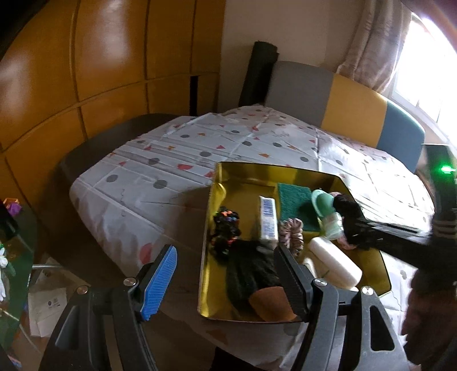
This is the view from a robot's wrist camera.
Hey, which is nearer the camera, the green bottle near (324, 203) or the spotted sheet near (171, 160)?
The green bottle is nearer.
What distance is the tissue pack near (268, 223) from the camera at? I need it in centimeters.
I'd estimate 22.5 cm.
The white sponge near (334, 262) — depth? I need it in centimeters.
Somewhere near 19.4 cm.
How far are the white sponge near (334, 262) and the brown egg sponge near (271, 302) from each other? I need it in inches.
approx 4.3 in
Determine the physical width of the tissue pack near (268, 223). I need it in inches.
Roughly 1.0 in.
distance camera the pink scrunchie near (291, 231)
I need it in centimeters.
23.6 cm.
